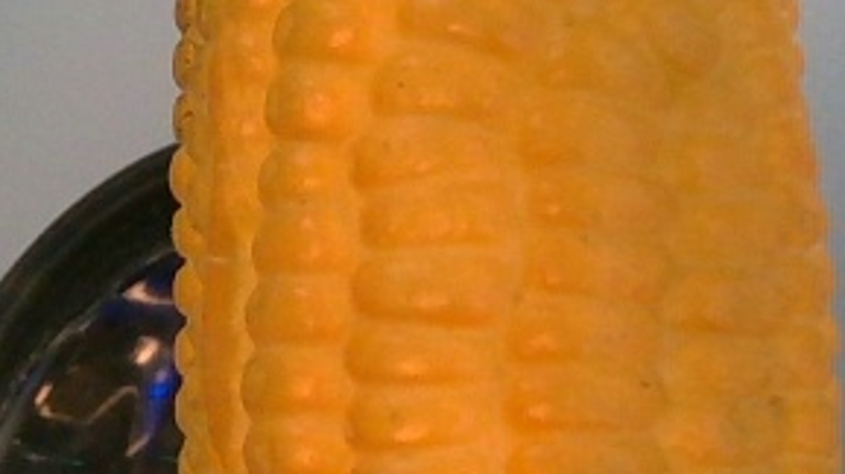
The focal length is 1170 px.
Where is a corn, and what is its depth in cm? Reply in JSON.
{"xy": [510, 373], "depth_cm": 6.6}
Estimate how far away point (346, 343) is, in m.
0.069
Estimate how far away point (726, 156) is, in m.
0.071
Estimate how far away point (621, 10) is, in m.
0.069
